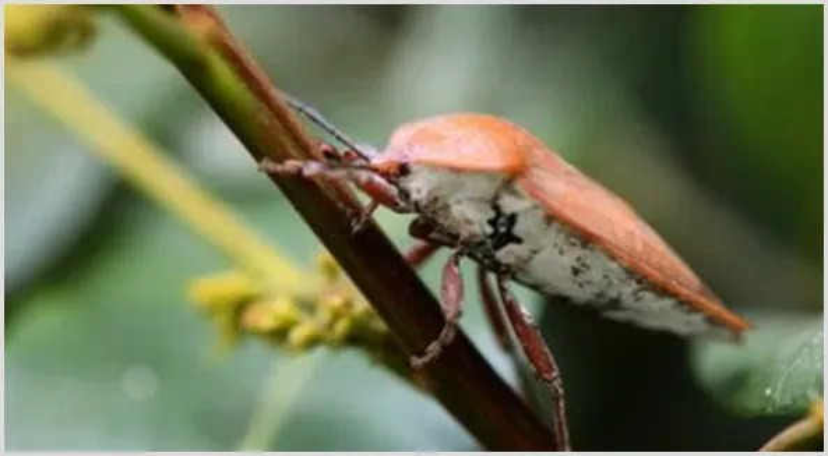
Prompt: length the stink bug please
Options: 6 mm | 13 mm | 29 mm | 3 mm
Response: 29 mm

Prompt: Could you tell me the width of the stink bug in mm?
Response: 14 mm

